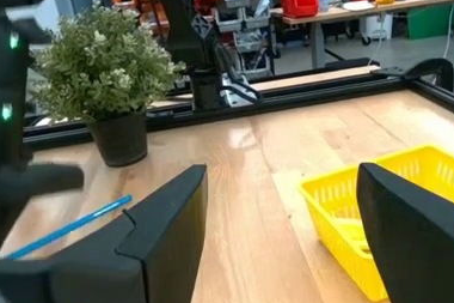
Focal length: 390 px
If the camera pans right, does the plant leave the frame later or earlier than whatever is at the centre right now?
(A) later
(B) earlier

(B)

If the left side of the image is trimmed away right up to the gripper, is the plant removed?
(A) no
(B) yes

(B)

